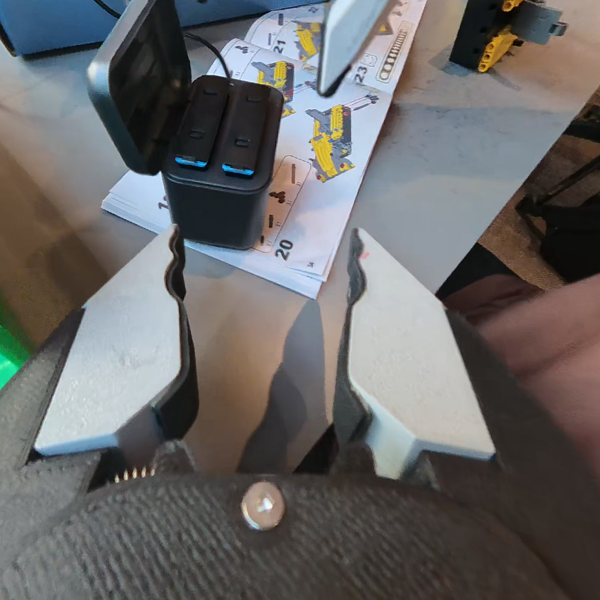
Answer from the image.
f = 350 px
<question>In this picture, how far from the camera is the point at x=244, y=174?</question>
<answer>Roughly 0.141 meters.</answer>
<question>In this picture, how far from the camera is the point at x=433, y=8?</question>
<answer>Roughly 0.345 meters.</answer>
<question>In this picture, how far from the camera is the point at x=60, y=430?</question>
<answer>Roughly 0.062 meters.</answer>
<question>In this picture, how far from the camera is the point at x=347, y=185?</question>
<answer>Roughly 0.216 meters.</answer>
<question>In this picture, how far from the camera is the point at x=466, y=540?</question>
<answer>Roughly 0.053 meters.</answer>
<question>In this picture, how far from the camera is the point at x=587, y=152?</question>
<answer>Roughly 1.448 meters.</answer>
